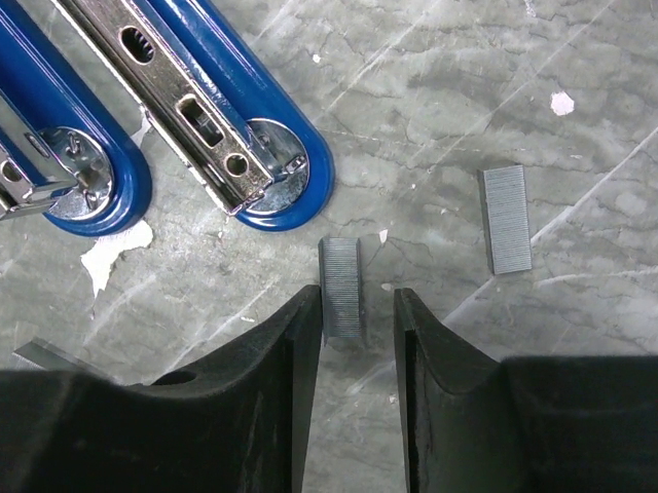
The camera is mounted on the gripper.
pixel (286,192) camera depth: 14 centimeters
distance from pixel (515,150) to pixel (286,192): 7 centimeters
pixel (361,357) depth estimate: 16 centimeters
farther from camera (pixel (515,150) vs pixel (387,362)): pixel (387,362)
